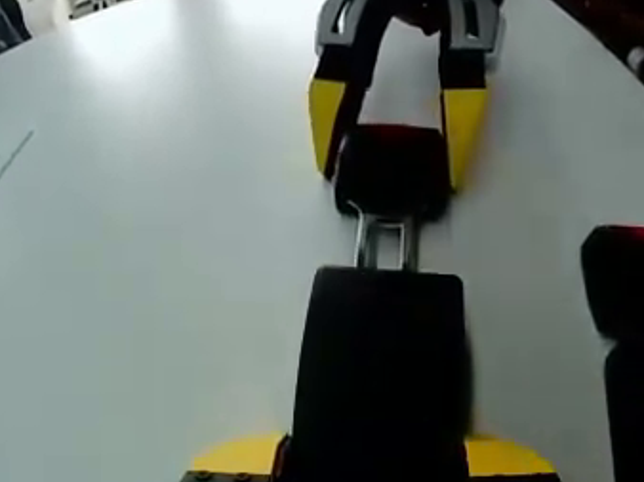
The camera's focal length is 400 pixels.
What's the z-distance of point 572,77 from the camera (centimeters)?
26.7 centimetres.
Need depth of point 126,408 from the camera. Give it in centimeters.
13.6 centimetres.
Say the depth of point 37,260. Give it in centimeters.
19.1 centimetres.
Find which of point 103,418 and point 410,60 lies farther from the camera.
Point 410,60.
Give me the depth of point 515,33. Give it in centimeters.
32.3 centimetres.
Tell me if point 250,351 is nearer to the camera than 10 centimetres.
Nope.
